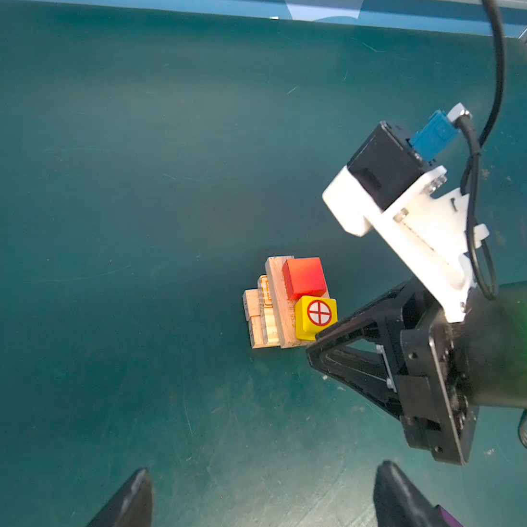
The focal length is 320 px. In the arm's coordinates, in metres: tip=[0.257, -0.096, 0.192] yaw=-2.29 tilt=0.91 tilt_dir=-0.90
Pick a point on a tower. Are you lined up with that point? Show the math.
Tower: pixel (270, 309)
Where the gripper would land if lowered straight down: (207, 459)
Error right in the picture ~ 0.044 m
Error up in the picture ~ 0.109 m
Picture right, in the arm's axes = (cos(yaw), sin(yaw)) = (cos(-2.29), sin(-2.29)) = (-0.659, -0.752)
Picture up, in the arm's axes = (-sin(yaw), cos(yaw)) = (0.752, -0.659)
Move = error right * picture right + error up * picture up = 0.044 * (-0.659, -0.752) + 0.109 * (0.752, -0.659) = (0.053, -0.105) m
Target = tip + move = (0.257, -0.096) + (0.053, -0.105) = (0.310, -0.201) m
Distance to move = sqrt(0.053**2 + (-0.105)**2) = 0.118 m
Lined up (within 0.02 m)? 0.118 >= 0.02, so no
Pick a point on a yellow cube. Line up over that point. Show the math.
Yellow cube: pixel (315, 316)
Where the gripper would land if lowered straight down: (207, 459)
Error right in the picture ~ 0.071 m
Error up in the picture ~ 0.093 m
Picture right, in the arm's axes = (cos(yaw), sin(yaw)) = (cos(-2.29), sin(-2.29)) = (-0.659, -0.752)
Picture up, in the arm's axes = (-sin(yaw), cos(yaw)) = (0.752, -0.659)
Move = error right * picture right + error up * picture up = 0.071 * (-0.659, -0.752) + 0.093 * (0.752, -0.659) = (0.023, -0.115) m
Target = tip + move = (0.257, -0.096) + (0.023, -0.115) = (0.280, -0.211) m
Distance to move = sqrt(0.023**2 + (-0.115)**2) = 0.117 m
Already lined up (within 0.02 m)? 0.117 >= 0.02, so no
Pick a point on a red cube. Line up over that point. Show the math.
Red cube: pixel (303, 277)
Where the gripper would land if lowered straight down: (207, 459)
Error right in the picture ~ 0.064 m
Error up in the picture ~ 0.124 m
Picture right, in the arm's axes = (cos(yaw), sin(yaw)) = (cos(-2.29), sin(-2.29)) = (-0.659, -0.752)
Picture up, in the arm's axes = (-sin(yaw), cos(yaw)) = (0.752, -0.659)
Move = error right * picture right + error up * picture up = 0.064 * (-0.659, -0.752) + 0.124 * (0.752, -0.659) = (0.051, -0.130) m
Target = tip + move = (0.257, -0.096) + (0.051, -0.130) = (0.308, -0.226) m
Distance to move = sqrt(0.051**2 + (-0.130)**2) = 0.140 m
Already lined up (within 0.02 m)? 0.140 >= 0.02, so no
